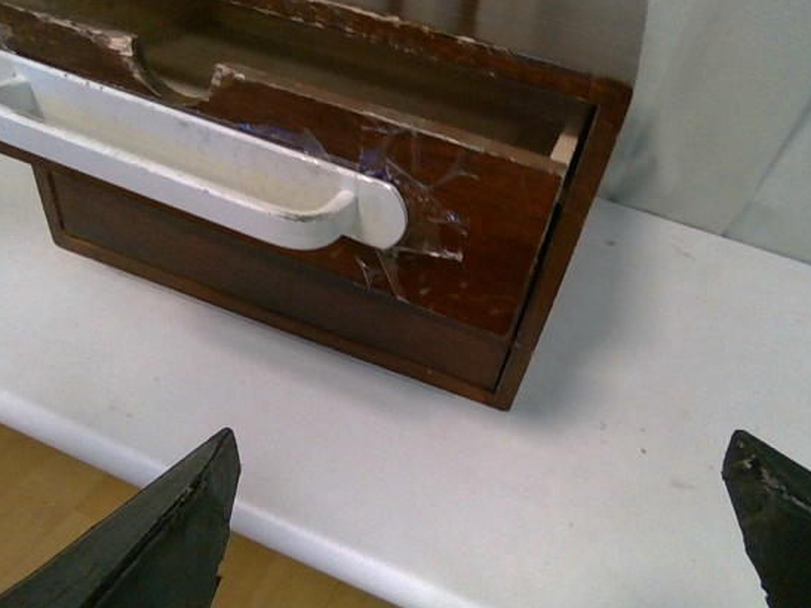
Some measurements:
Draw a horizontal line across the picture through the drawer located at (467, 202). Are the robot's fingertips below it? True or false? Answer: true
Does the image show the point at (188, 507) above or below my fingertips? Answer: below
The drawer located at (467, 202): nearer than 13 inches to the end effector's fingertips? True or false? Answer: true
